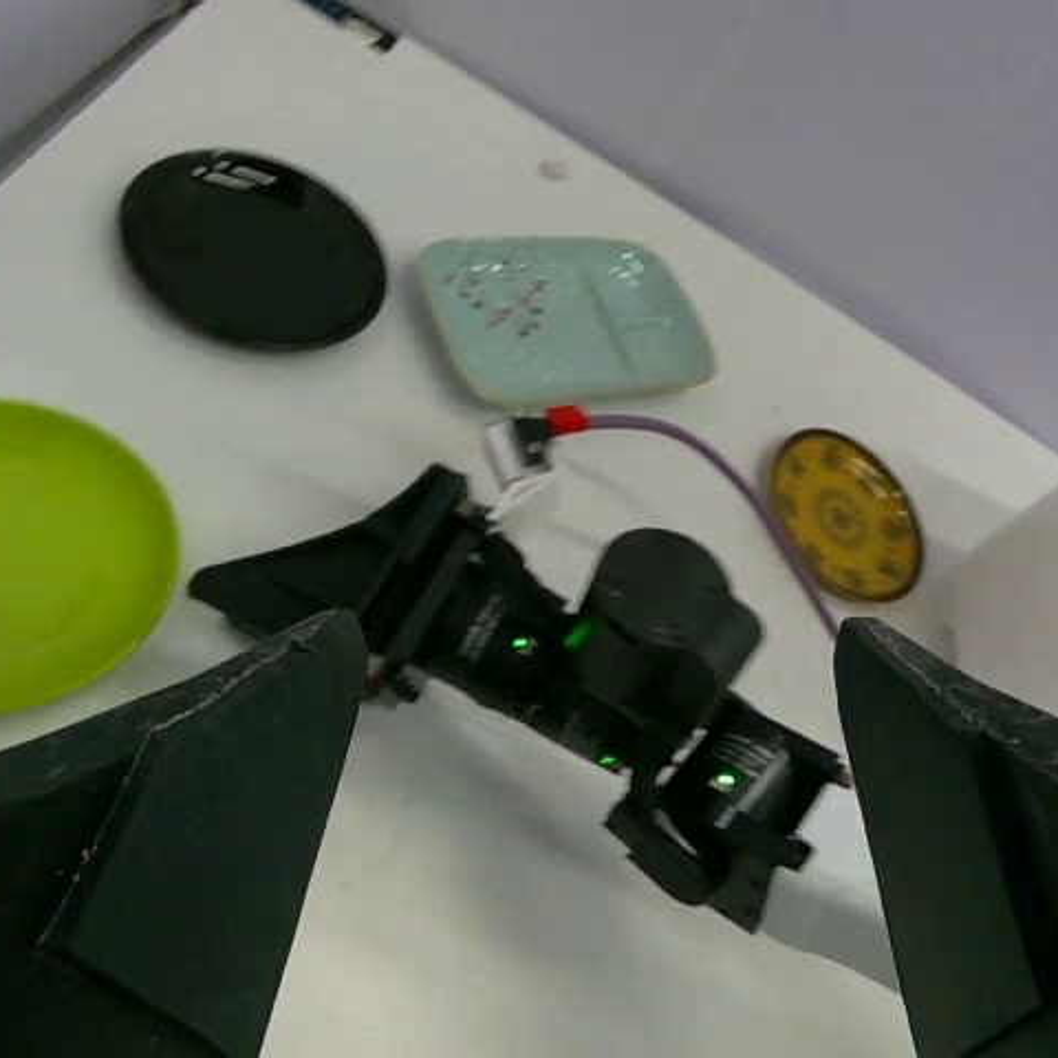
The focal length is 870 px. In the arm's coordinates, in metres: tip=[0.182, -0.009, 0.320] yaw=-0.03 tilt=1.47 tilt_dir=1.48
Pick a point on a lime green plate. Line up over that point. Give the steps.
Lime green plate: at (58, 530)
Where the gripper would land: (256, 902)
Offset right in the picture ≈ -0.125 m
Offset up in the picture ≈ 0.149 m
Picture right, in the arm's axes = (cos(yaw), sin(yaw)) = (cos(-0.03), sin(-0.03)) = (1.000, -0.030)
Picture up, in the arm's axes = (-sin(yaw), cos(yaw)) = (0.030, 1.000)
Move = offset right · picture right + offset up · picture up = -0.125 · (1.000, -0.030) + 0.149 · (0.030, 1.000) = (-0.121, 0.153) m
Target = tip + move = (0.182, -0.009) + (-0.121, 0.153) = (0.061, 0.144) m
Length of the move = √((-0.121)² + 0.153²) = 0.195 m
Lined up before moving (within 0.02 m)? 0.195 ≥ 0.02, so no
